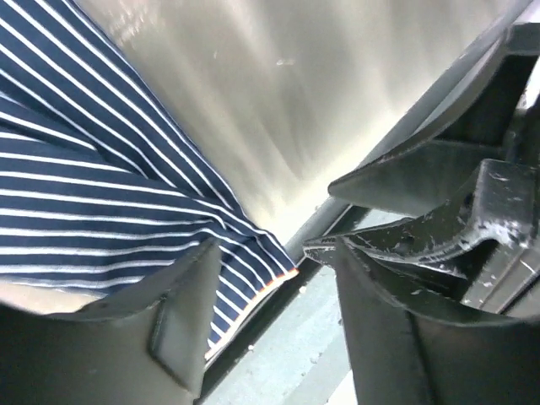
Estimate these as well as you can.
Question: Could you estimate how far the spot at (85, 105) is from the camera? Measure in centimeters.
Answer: I'd estimate 13.2 cm.

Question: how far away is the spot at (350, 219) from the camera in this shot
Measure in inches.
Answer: I'd estimate 10.0 in.

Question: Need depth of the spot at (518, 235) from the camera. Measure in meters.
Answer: Looks like 0.078 m.

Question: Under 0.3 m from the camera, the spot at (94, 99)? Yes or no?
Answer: Yes.

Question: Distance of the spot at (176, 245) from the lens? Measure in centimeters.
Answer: Close to 15.8 cm.

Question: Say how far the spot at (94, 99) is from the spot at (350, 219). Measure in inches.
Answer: I'd say 7.3 in.

